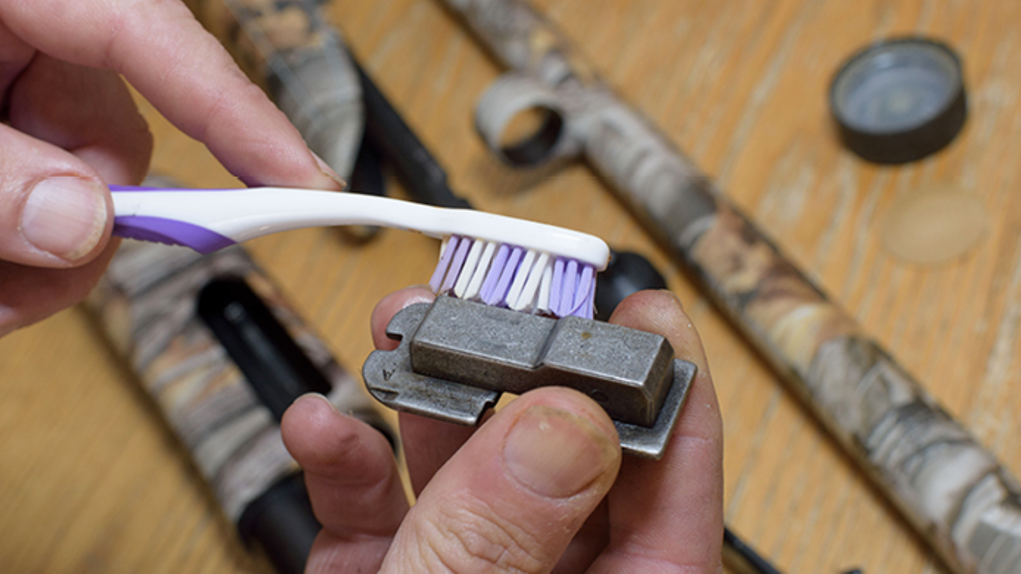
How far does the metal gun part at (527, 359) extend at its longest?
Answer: 4.8 cm
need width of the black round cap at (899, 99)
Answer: 3.4 cm
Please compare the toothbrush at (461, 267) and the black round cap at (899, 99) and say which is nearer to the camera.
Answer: the toothbrush
